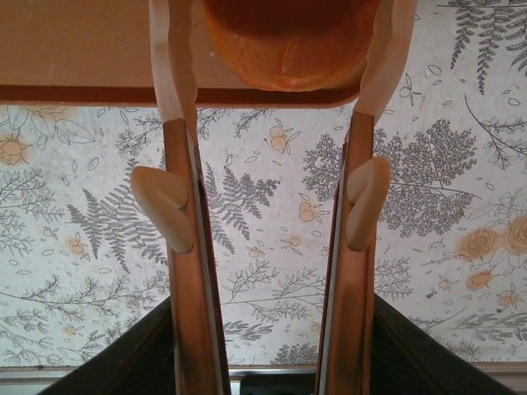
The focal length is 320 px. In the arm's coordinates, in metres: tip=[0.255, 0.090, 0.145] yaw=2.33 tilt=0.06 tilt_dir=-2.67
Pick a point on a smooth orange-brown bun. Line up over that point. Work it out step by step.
Smooth orange-brown bun: at (284, 37)
Going straight down, the gripper lands at: (265, 167)
Offset right in the picture: about 0.009 m
Offset up in the picture: about 0.077 m
Picture right, in the arm's axes = (cos(yaw), sin(yaw)) = (cos(2.33), sin(2.33)) = (-0.688, 0.725)
Picture up, in the arm's axes = (-sin(yaw), cos(yaw)) = (-0.725, -0.688)
Move = offset right * picture right + offset up * picture up = 0.009 * (-0.688, 0.725) + 0.077 * (-0.725, -0.688) = (-0.062, -0.046) m
New position = tip + move = (0.255, 0.090) + (-0.062, -0.046) = (0.193, 0.044) m
Length of the move = sqrt((-0.062)^2 + (-0.046)^2) = 0.077 m
Lined up before the move (within 0.02 m)? 0.077 >= 0.02, so no
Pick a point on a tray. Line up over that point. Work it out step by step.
Tray: at (74, 49)
Going straight down, the gripper lands at: (265, 167)
Offset right in the picture: about -0.110 m
Offset up in the picture: about 0.076 m
Picture right, in the arm's axes = (cos(yaw), sin(yaw)) = (cos(2.33), sin(2.33)) = (-0.688, 0.725)
Picture up, in the arm's axes = (-sin(yaw), cos(yaw)) = (-0.725, -0.688)
Move = offset right * picture right + offset up * picture up = -0.110 * (-0.688, 0.725) + 0.076 * (-0.725, -0.688) = (0.021, -0.132) m
New position = tip + move = (0.255, 0.090) + (0.021, -0.132) = (0.276, -0.042) m
Length of the move = sqrt(0.021^2 + (-0.132)^2) = 0.134 m
Lined up before the move (within 0.02 m)? 0.134 >= 0.02, so no
